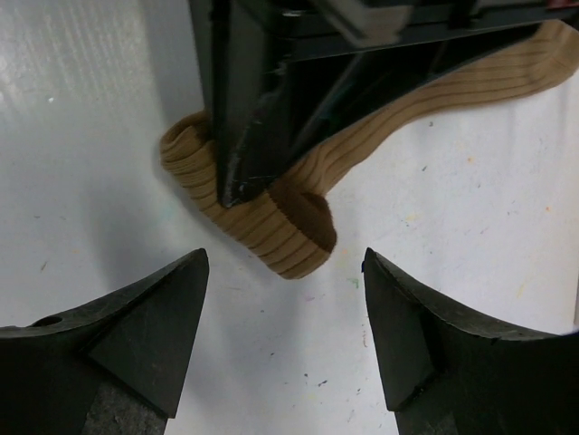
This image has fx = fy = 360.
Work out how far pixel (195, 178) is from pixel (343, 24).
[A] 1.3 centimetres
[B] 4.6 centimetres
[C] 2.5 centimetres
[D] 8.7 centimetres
D
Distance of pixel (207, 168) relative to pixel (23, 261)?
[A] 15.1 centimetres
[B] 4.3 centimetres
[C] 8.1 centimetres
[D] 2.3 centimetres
C
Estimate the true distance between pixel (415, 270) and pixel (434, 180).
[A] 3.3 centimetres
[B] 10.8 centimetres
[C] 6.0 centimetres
C
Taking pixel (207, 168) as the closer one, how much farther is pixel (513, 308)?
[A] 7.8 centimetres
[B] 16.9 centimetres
B
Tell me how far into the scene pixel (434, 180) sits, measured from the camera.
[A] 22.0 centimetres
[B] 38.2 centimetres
A
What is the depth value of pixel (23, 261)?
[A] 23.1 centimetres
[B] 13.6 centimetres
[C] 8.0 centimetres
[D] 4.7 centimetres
B
